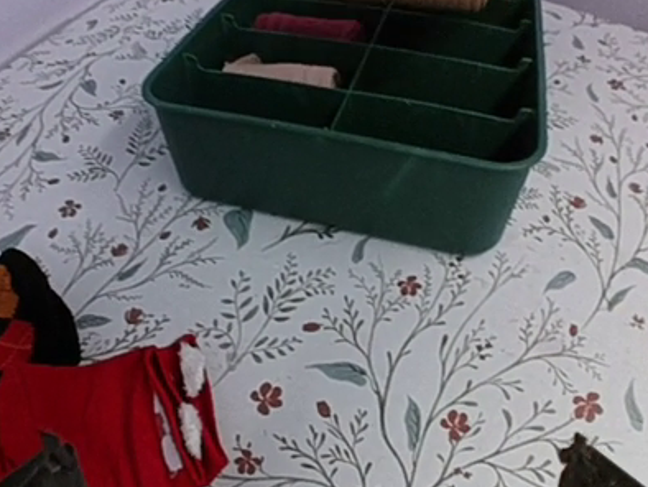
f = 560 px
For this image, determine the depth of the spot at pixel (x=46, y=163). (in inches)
15.7 in
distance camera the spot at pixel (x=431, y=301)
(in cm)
31.4 cm
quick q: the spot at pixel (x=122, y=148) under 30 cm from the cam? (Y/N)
N
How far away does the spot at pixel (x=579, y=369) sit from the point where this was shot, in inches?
11.1 in
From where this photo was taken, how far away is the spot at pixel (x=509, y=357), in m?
0.289 m
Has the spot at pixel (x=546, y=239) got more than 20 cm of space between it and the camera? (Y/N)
Y
